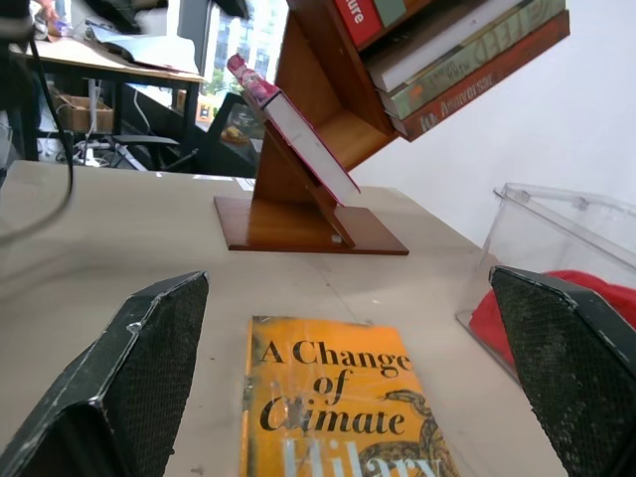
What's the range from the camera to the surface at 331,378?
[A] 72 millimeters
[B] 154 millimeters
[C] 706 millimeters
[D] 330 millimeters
D
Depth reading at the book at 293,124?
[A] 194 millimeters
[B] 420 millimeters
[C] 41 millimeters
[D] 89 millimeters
B
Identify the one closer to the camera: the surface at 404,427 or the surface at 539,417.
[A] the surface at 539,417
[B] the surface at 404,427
A
